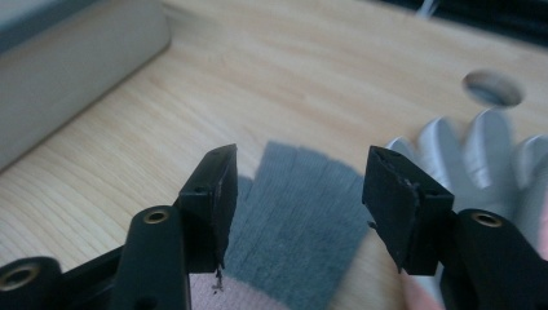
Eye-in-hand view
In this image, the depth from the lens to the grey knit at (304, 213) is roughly 18 cm.
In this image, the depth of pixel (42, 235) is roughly 19 cm.
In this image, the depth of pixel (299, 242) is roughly 17 cm.
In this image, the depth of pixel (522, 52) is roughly 29 cm.
